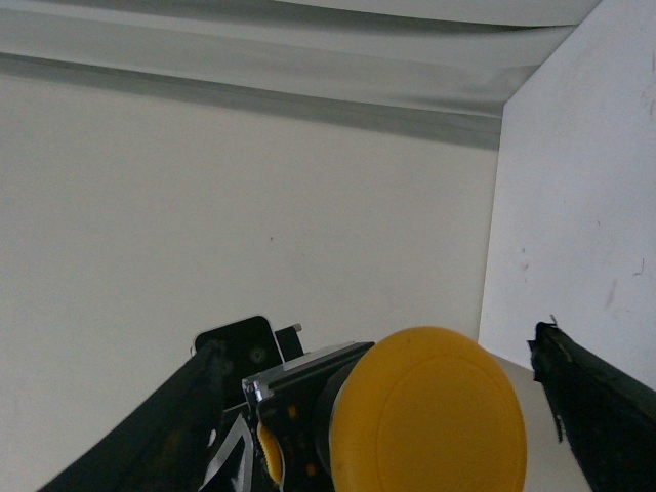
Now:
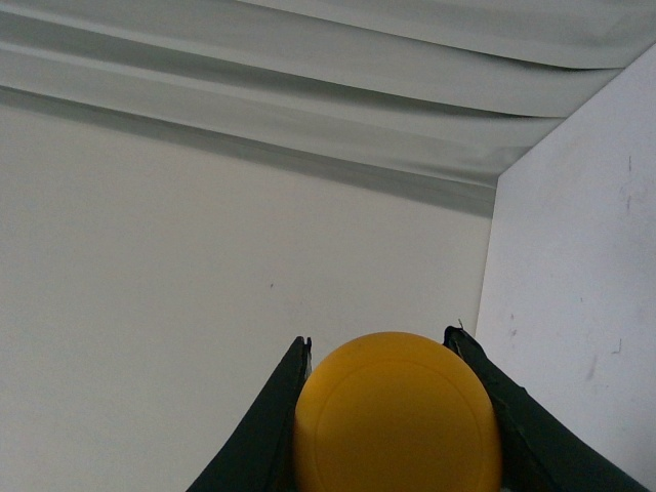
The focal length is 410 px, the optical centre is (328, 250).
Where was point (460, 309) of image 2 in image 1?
[469, 248]
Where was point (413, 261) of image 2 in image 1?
[417, 202]
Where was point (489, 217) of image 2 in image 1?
[495, 149]
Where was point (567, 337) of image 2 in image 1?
[583, 264]
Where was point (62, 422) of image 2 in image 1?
[77, 388]
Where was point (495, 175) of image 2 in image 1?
[500, 103]
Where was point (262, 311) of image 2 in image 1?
[265, 264]
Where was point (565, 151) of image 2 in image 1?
[577, 63]
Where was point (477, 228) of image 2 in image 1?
[483, 161]
